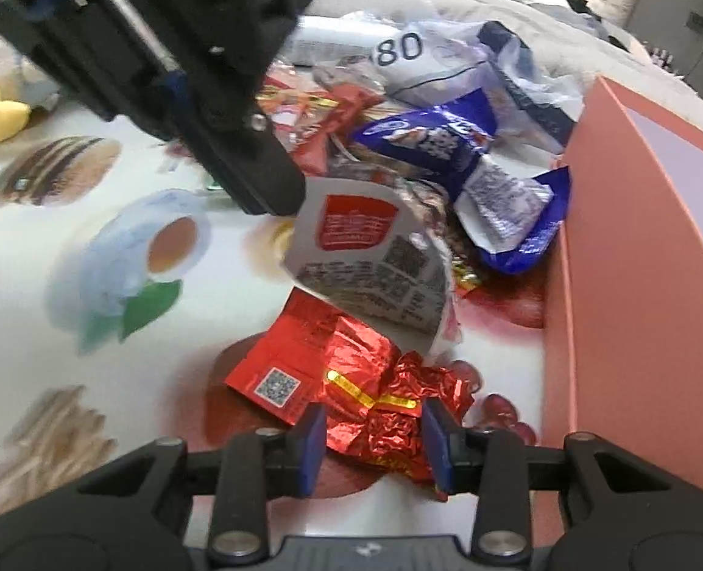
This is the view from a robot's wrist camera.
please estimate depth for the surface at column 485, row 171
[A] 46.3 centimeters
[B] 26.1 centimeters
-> [B] 26.1 centimeters
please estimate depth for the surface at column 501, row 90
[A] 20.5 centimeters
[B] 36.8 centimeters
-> [B] 36.8 centimeters
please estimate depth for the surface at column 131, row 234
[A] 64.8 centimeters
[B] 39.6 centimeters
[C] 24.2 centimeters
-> [C] 24.2 centimeters
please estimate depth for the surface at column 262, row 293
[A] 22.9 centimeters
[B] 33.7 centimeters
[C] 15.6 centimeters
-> [A] 22.9 centimeters
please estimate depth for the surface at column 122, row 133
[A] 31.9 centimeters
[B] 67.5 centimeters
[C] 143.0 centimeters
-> [A] 31.9 centimeters
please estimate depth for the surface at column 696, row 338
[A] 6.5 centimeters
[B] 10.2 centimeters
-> [B] 10.2 centimeters
